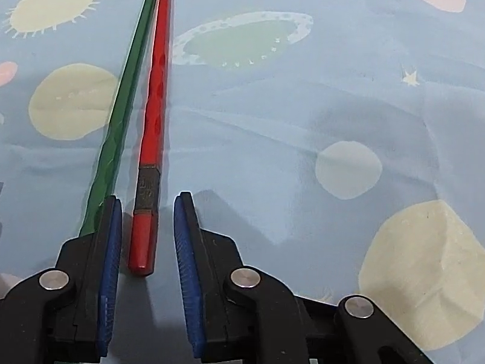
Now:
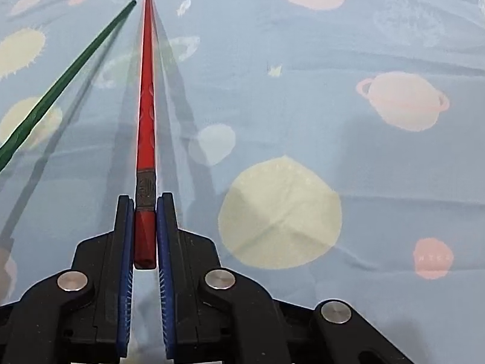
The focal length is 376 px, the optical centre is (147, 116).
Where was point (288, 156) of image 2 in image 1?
[436, 196]
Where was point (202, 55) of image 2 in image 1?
[318, 41]
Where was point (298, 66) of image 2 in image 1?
[434, 77]
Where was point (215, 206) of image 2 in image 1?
[354, 259]
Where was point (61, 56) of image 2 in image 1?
[119, 13]
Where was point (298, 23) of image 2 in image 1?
[424, 22]
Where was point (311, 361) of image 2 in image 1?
on the gripper
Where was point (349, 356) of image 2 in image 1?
on the gripper
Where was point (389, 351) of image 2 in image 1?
on the gripper
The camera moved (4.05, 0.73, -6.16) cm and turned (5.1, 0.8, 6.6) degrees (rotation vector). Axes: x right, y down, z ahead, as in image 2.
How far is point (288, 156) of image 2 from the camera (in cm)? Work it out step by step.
Same point in image 1: (436, 196)
Lens distortion: too large to triangulate
Estimated depth ≈ 16.3 cm
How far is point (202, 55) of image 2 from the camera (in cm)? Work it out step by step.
Same point in image 1: (318, 41)
Lens distortion: too large to triangulate
Estimated depth ≈ 22.6 cm
